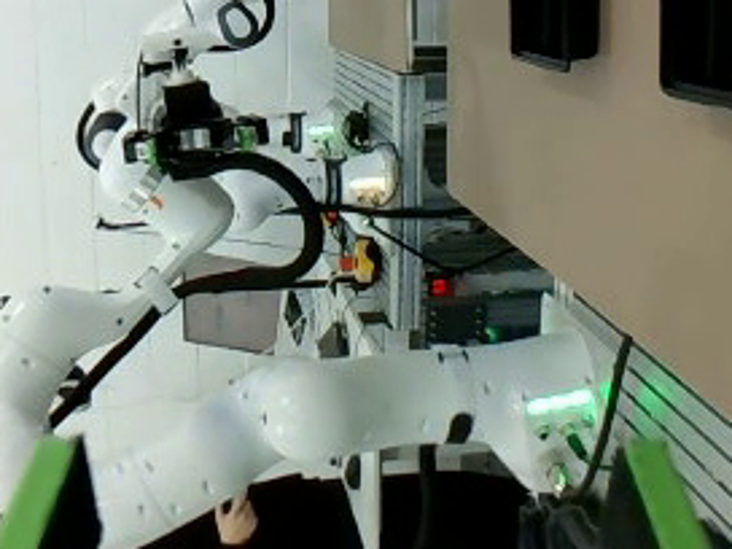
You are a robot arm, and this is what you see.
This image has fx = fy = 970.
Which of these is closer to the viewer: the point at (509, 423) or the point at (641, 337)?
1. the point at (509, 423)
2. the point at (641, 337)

2. the point at (641, 337)

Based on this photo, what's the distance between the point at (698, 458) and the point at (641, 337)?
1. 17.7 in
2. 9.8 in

2. 9.8 in

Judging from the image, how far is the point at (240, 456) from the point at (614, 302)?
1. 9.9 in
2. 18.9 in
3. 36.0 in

2. 18.9 in

